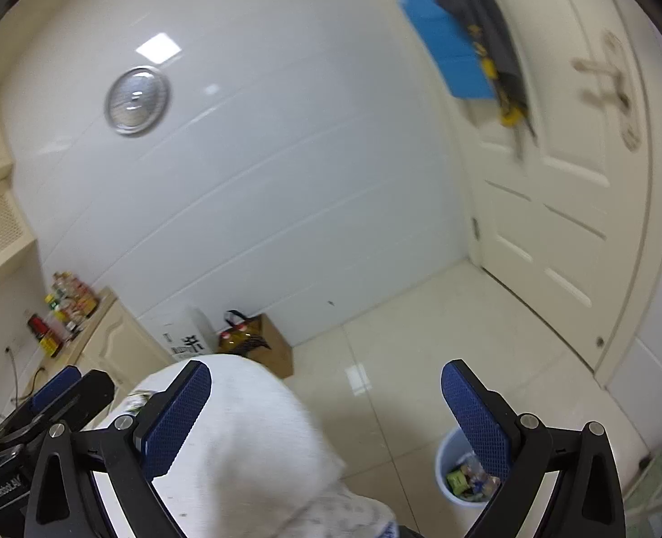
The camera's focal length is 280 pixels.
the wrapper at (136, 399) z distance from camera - 38 cm
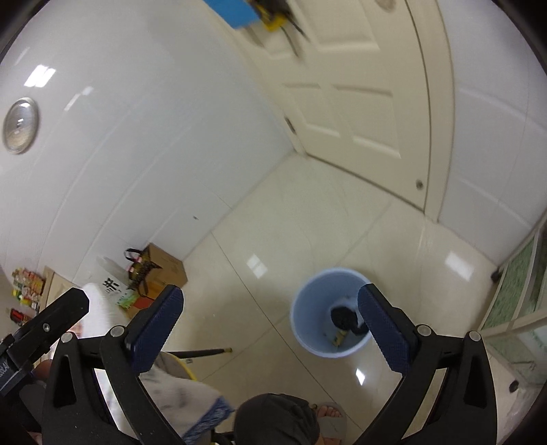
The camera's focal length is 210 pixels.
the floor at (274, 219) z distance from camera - 113 cm
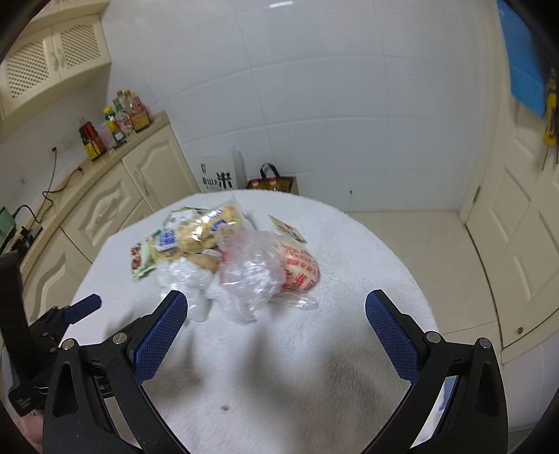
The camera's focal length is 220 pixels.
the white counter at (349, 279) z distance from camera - 20 cm
